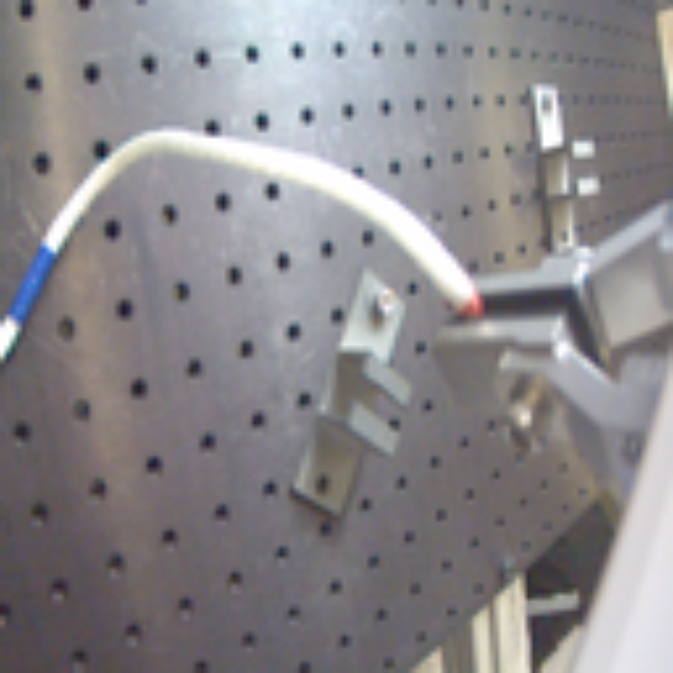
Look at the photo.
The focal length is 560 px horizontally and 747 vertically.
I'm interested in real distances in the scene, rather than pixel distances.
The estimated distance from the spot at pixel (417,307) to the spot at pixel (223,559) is 14 centimeters.
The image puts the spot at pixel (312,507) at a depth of 26 centimeters.
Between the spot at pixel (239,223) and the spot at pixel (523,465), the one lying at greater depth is the spot at pixel (523,465).
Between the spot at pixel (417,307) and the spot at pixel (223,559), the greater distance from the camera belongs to the spot at pixel (417,307).
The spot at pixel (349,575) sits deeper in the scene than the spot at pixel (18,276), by 9 centimeters.
